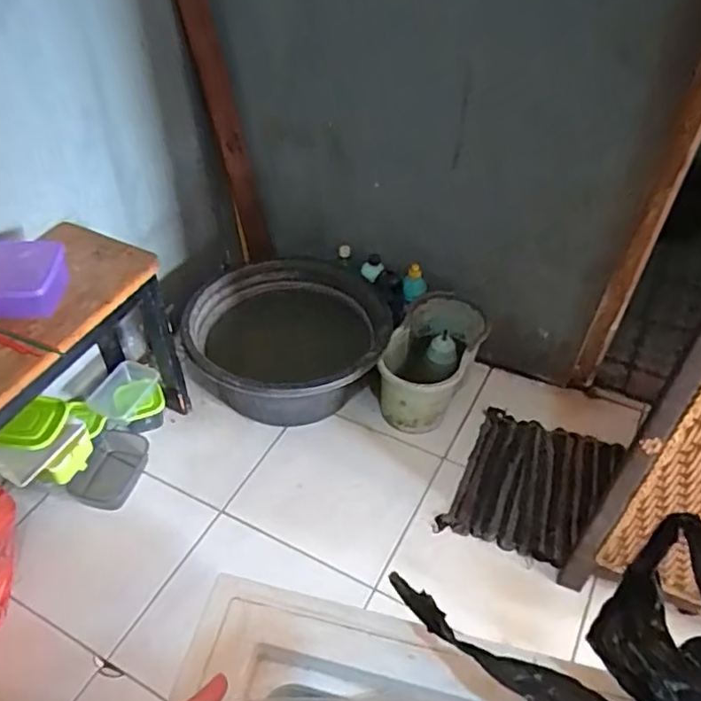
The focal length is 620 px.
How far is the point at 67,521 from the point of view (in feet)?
4.474

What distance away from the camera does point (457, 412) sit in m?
1.656

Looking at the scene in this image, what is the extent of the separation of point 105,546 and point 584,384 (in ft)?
4.301

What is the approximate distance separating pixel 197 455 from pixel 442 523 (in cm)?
64.0

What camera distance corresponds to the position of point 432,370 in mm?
1610

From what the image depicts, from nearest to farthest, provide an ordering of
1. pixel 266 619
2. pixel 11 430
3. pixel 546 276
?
pixel 266 619
pixel 11 430
pixel 546 276

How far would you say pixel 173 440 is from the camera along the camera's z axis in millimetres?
1582

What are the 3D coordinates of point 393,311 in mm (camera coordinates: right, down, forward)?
(114, -103, 1723)

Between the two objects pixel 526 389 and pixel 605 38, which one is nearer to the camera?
pixel 605 38

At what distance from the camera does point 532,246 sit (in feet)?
6.462

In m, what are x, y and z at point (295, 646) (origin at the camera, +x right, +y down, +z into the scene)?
(-0.039, 0.214, 0.427)

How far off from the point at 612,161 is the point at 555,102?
229mm

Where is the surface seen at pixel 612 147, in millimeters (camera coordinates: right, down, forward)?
(657, -506, 1666)

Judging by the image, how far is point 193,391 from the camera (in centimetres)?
172.5

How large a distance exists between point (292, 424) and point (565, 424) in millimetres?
720

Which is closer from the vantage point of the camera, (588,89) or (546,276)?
(588,89)

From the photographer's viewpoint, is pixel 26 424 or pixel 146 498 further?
pixel 146 498

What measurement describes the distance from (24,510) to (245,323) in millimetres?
801

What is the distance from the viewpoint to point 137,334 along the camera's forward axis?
1712 millimetres

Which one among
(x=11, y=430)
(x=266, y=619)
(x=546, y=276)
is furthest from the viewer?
(x=546, y=276)

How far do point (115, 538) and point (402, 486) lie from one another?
2.270 feet

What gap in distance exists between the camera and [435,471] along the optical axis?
152.6 cm

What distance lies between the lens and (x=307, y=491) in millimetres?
1515
